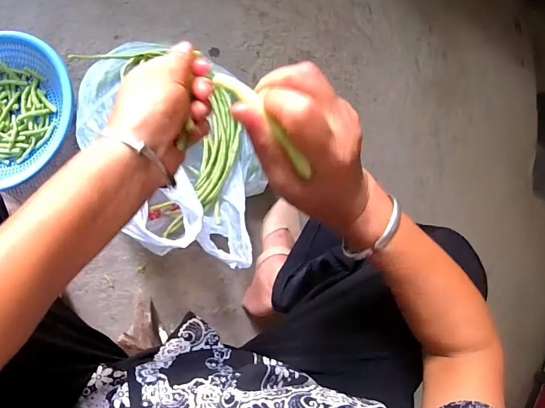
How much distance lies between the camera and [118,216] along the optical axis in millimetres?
228

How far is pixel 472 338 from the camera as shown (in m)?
0.295

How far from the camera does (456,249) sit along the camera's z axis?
400 millimetres

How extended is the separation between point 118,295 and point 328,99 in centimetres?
57.3

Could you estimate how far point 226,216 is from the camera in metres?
0.661

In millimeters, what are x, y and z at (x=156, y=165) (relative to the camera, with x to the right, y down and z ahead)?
(-71, -24, 232)

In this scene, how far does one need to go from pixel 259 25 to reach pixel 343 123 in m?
0.630

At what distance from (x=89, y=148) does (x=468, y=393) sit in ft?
1.137

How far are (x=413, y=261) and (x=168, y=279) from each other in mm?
527

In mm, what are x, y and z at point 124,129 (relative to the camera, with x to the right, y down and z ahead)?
(-87, -46, 219)

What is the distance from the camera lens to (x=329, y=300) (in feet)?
1.356

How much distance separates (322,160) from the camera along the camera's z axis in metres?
0.219

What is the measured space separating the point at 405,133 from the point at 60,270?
889 mm

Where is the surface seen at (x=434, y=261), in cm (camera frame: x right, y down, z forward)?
(13.5, 4.2, 29.6)

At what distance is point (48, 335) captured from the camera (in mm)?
765

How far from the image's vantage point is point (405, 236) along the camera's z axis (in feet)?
0.956

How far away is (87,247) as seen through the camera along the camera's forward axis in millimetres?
216
